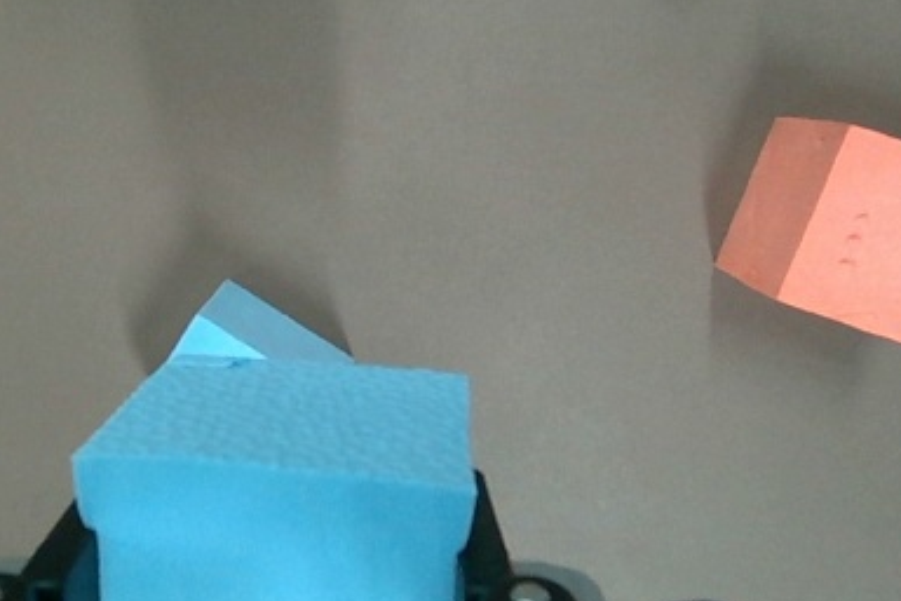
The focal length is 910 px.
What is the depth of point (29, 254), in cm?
36.9
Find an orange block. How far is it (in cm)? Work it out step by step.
Pixel: (869, 231)
Edges: (836, 318), (899, 139)
Size in pixels = √((899 - 836)² + (318 - 139)²) = 190 px
Actual size ≈ 6.1 cm
Depth = focal length · actual size / size in pixels = 910 · 6.1 / 190 = 29.2 cm
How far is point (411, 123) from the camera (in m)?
0.35
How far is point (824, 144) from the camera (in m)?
0.30
